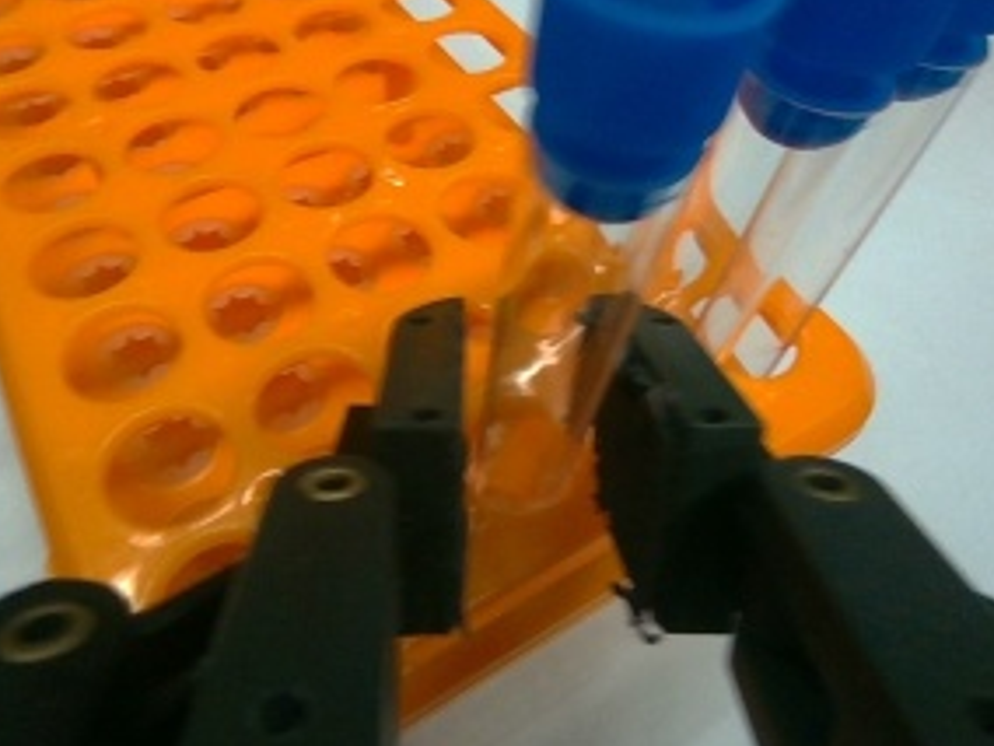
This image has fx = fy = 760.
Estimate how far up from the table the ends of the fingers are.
The drop is 52 mm.
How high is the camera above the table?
It's 148 mm up.
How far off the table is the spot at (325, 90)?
Its height is 48 mm.
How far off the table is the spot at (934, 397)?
It's 0 mm up.
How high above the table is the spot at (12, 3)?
Its height is 46 mm.
